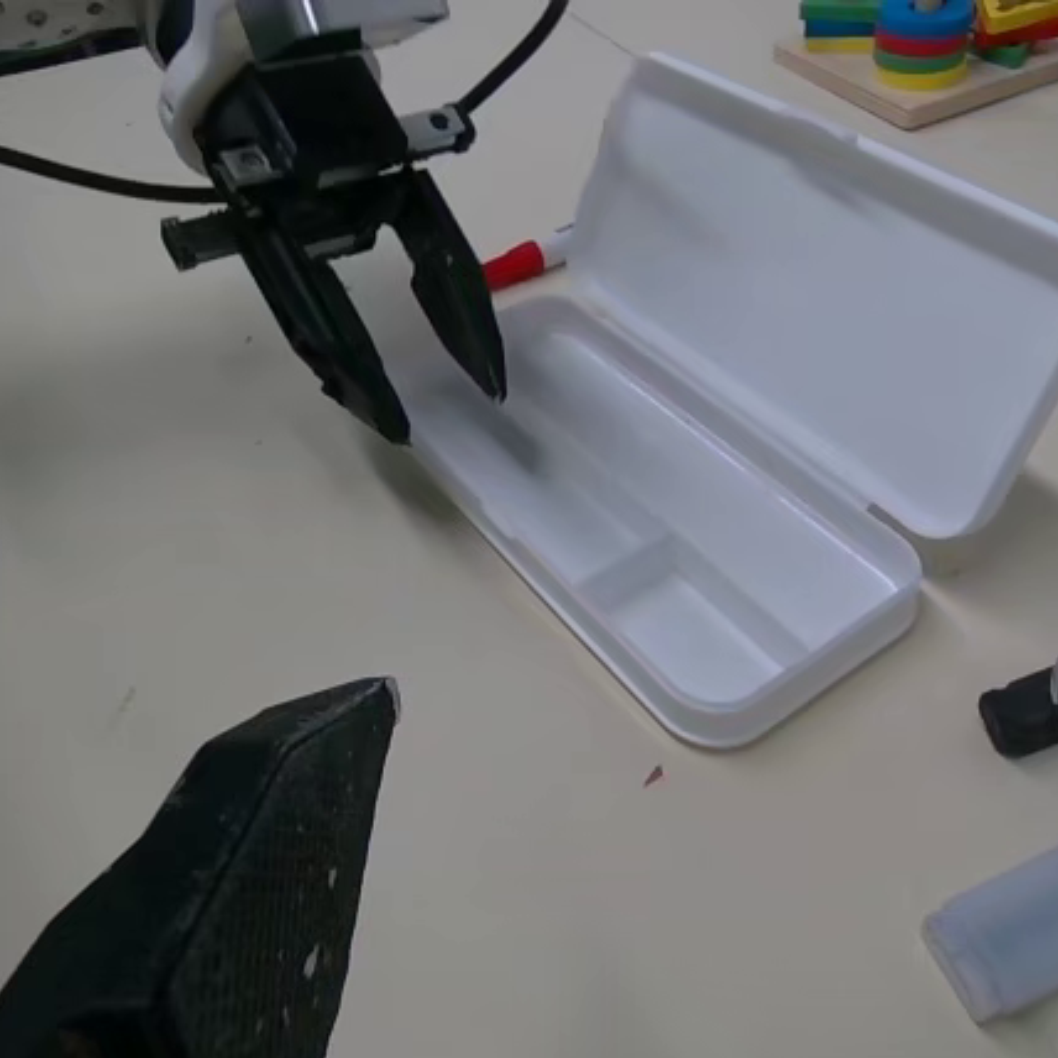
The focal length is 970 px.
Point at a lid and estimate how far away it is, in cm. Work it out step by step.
Location: (878, 310)
Endpoints: (751, 421), (887, 149)
Size in pixels = √((887 − 751)² + (421 − 149)²) = 304 px
Real size ≈ 9.3 cm
Distance from the camera = focal length × real size ÷ size in pixels = 970 × 9.3 ÷ 304 = 29.7 cm
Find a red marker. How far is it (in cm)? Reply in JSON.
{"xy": [520, 265], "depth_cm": 41.4}
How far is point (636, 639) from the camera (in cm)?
27.8
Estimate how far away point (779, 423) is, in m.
0.322
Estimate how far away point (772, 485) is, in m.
0.315
